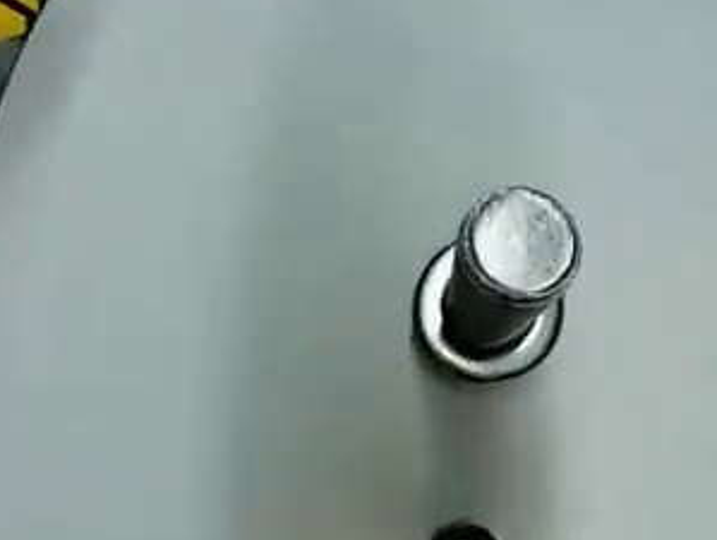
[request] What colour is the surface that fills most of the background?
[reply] Pale grey
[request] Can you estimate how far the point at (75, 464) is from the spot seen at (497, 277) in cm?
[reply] 14.8 centimeters
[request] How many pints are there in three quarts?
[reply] Six pints
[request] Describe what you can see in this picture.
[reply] A shiny metal cylindrical part with a wider round rim at its base stands on a plain, pale surface. A bit of yellow and black shows in the top left corner, and a small dark rounded shape pokes in at the bottom edge.
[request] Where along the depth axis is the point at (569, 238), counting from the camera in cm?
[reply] 6.9 centimeters
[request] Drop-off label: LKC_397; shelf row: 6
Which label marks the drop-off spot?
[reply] The drop-off label is LKC_397.
